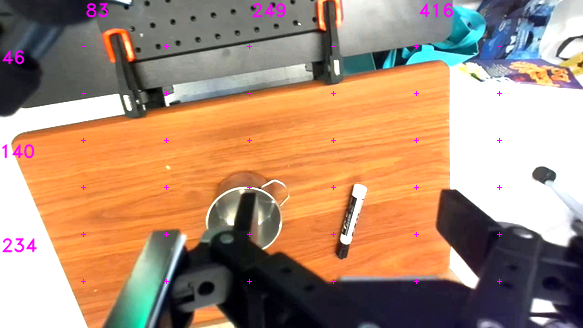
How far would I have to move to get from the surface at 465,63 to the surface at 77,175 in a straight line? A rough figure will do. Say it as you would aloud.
forty-six inches

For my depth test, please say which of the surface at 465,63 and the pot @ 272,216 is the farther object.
the surface at 465,63

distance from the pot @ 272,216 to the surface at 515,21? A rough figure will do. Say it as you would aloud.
thirty-six inches

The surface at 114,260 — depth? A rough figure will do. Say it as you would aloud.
twenty inches

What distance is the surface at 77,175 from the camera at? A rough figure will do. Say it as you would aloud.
eighteen inches

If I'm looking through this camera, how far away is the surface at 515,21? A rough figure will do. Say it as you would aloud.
thirty-six inches

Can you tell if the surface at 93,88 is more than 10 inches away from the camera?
yes

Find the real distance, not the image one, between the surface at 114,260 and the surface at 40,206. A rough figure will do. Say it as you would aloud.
five inches

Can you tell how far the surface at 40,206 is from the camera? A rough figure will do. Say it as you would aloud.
eighteen inches

